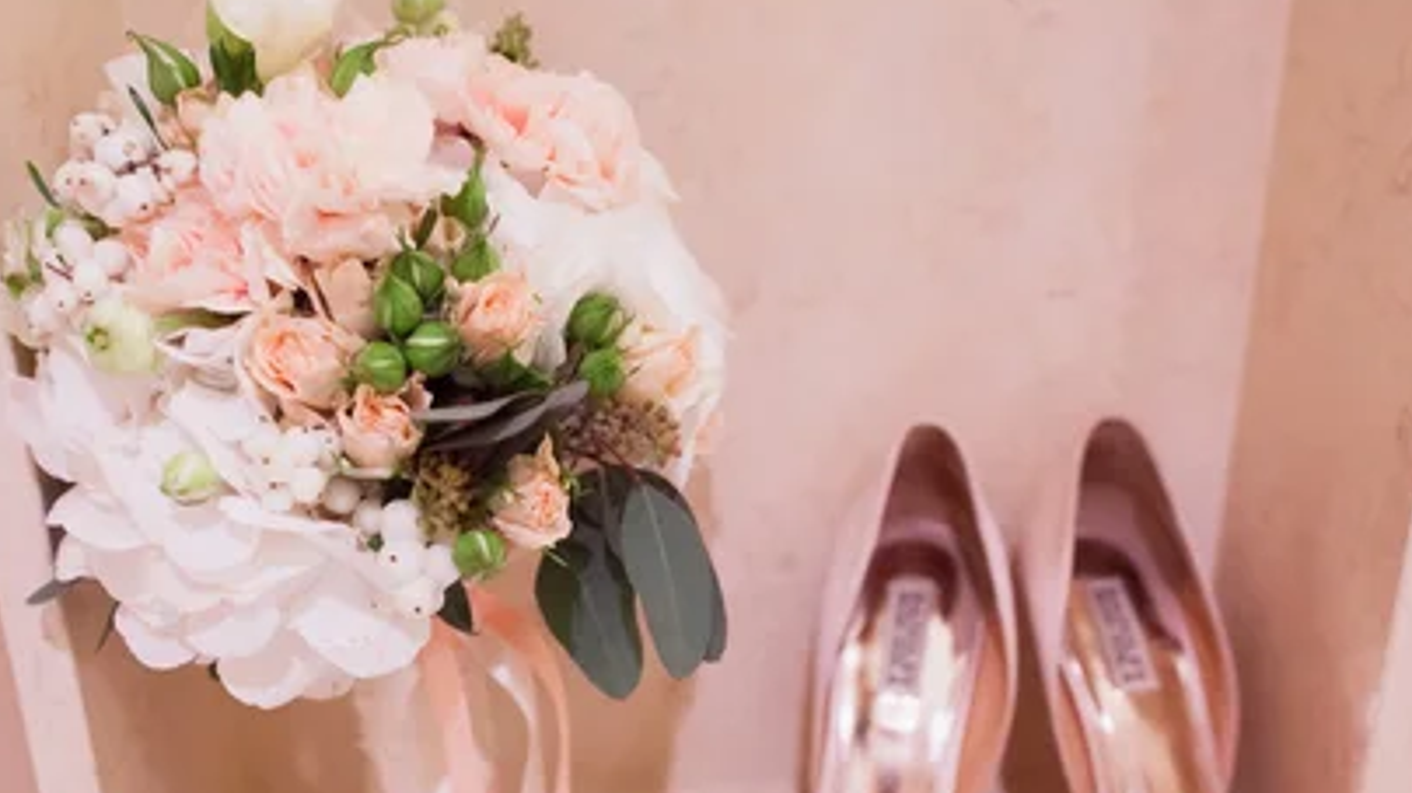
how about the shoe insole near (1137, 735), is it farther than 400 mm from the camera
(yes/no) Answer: Yes.
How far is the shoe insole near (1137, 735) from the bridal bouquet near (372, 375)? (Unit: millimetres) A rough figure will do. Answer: 367
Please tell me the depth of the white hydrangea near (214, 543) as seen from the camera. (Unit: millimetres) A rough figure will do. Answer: 596
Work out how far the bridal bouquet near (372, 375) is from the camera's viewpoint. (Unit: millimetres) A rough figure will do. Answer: 581
